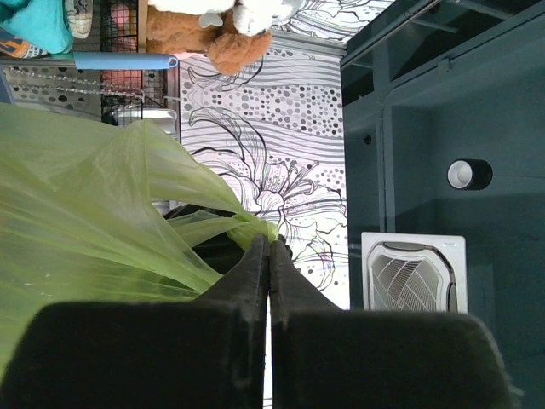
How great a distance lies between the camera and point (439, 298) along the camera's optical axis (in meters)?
2.13

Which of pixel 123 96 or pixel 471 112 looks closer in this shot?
pixel 123 96

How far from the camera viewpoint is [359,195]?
3656mm

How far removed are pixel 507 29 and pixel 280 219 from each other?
2539mm

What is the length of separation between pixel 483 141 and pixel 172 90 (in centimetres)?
281.7

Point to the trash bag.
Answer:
[223,223]

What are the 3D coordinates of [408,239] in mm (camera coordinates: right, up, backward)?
(995, -218, -2422)

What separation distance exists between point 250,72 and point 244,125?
0.15 metres

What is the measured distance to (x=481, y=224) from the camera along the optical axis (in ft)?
9.03

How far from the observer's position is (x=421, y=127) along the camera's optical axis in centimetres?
325.1

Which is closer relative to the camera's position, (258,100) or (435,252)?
(258,100)

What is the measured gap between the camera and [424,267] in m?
2.27

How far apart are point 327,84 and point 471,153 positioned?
2.42 meters

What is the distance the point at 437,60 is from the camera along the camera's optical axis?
2.81 m

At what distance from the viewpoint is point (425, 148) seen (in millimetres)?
3247

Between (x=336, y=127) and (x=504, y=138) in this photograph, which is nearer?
(x=336, y=127)

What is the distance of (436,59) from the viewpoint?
282.1 cm

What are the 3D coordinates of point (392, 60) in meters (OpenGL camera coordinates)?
(1.250, 1.551, -3.413)
